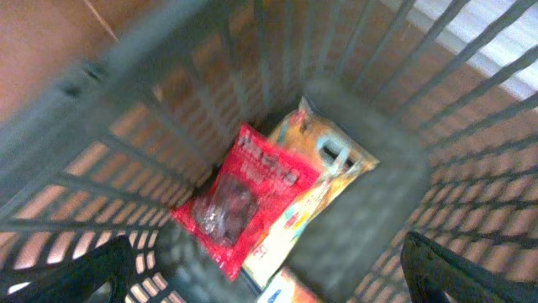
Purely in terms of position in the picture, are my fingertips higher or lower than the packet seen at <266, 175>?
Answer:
Lower
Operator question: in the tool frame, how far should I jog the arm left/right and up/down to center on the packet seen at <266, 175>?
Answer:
0.5 cm left, 9.4 cm down
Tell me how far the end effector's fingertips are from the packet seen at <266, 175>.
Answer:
Roughly 22.7 cm
